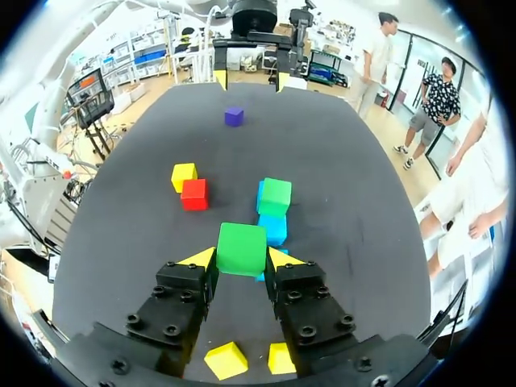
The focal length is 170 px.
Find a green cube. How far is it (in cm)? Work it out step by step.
Position in the image: (241, 246)
Endpoints: (217, 246), (266, 253)
Apparent size = sqrt((266 - 217)^2 + (253 - 246)^2) = 49 px
True size ≈ 2.8 cm
Depth = focal length * true size / apparent size = 170 * 2.8 / 49 = 9.7 cm
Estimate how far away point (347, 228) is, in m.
0.210
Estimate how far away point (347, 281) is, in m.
0.163
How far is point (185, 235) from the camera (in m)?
0.199
